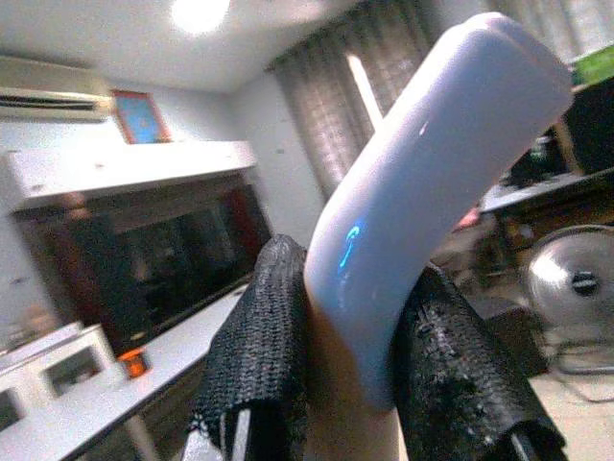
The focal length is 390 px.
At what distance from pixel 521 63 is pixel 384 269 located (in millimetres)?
41

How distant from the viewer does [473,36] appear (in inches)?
2.61

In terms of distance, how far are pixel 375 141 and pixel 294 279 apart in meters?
0.03

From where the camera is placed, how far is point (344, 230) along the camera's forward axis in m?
0.07

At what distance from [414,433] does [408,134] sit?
4.8 centimetres

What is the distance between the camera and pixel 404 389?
0.06 m

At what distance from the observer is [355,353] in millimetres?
69

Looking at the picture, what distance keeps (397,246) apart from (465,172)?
0.057 ft

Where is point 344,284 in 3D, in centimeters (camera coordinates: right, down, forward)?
(0.7, 1.0, 6.8)

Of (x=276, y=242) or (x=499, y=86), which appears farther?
(x=276, y=242)

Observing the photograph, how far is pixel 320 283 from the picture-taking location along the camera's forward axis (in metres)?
0.07

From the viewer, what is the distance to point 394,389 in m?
0.07

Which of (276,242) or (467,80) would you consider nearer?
(467,80)

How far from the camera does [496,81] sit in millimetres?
65

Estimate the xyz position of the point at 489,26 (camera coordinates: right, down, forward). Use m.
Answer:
(0.031, -0.034, 0.066)

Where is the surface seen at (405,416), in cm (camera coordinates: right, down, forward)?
(1.6, 3.0, 6.2)

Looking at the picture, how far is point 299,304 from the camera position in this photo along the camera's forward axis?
0.225ft

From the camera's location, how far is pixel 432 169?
0.217 ft
